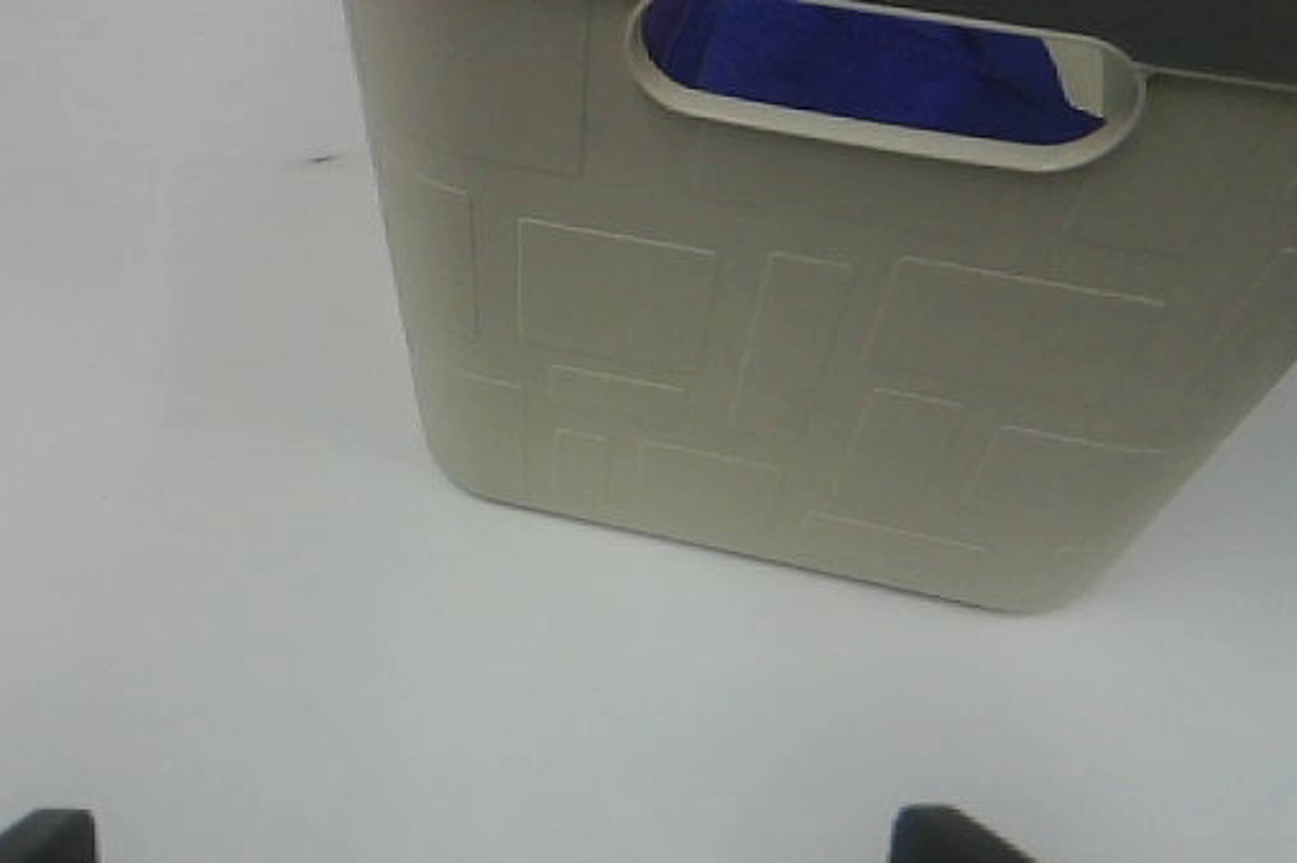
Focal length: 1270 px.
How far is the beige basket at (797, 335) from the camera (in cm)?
25.2
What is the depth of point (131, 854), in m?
0.295
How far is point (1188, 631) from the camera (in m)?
0.335
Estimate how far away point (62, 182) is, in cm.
41.9
